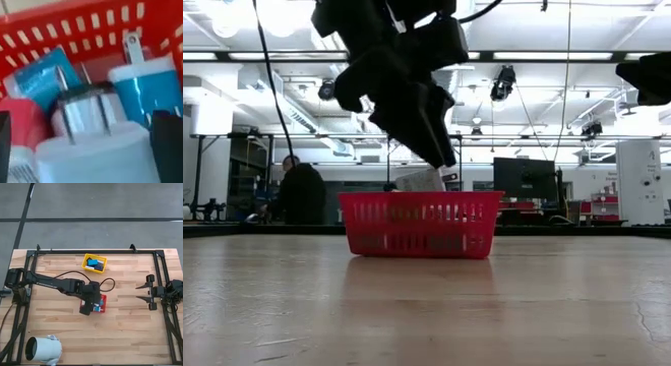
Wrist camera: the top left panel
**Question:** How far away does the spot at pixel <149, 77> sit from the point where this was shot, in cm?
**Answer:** Roughly 15.4 centimetres.

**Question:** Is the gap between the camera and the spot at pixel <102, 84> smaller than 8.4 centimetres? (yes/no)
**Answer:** No.

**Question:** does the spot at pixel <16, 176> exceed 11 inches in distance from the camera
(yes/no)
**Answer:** No.

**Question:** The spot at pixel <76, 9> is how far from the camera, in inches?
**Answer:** Roughly 5.7 inches.

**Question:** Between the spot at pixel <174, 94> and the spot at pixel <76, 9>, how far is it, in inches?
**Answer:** Roughly 2.2 inches.

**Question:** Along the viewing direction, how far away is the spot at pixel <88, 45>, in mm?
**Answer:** Roughly 178 millimetres.

